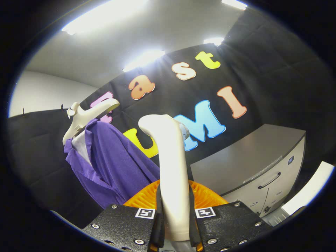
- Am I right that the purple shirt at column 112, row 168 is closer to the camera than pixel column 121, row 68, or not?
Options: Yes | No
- Yes
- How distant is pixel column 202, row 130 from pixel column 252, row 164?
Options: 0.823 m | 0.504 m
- 0.504 m
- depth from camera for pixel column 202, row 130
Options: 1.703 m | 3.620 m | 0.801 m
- 0.801 m
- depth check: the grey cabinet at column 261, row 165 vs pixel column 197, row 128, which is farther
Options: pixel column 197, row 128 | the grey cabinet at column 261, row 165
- pixel column 197, row 128
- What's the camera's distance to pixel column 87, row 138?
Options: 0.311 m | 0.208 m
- 0.311 m
